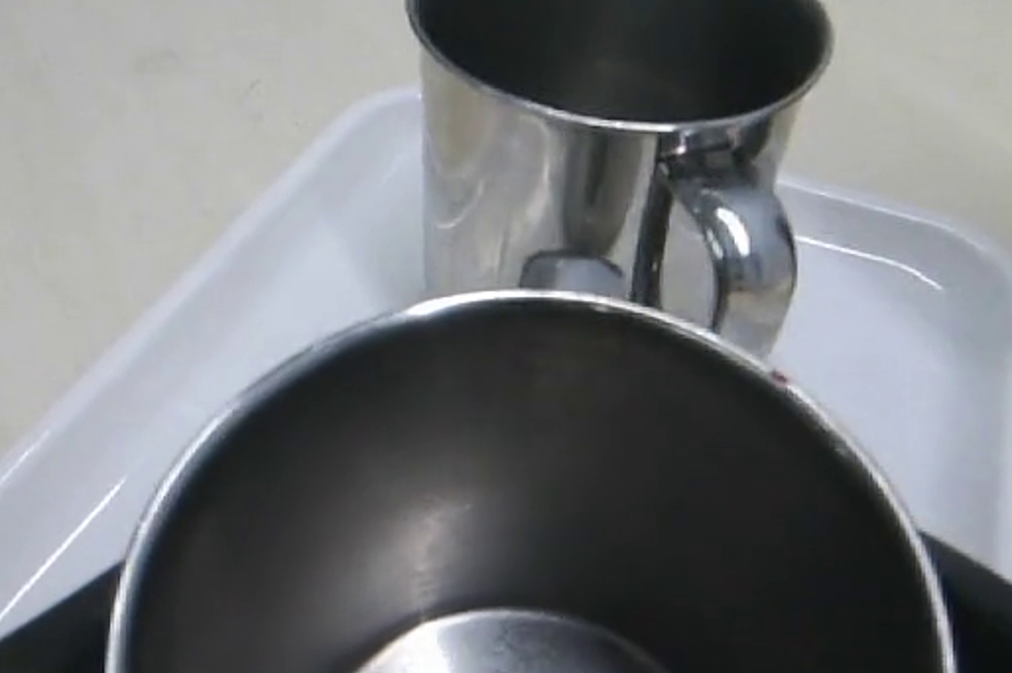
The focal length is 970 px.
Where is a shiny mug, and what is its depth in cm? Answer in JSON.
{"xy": [615, 87], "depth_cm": 23.3}
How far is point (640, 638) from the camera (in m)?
0.118
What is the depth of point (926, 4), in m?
0.392
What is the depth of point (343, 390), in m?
0.096
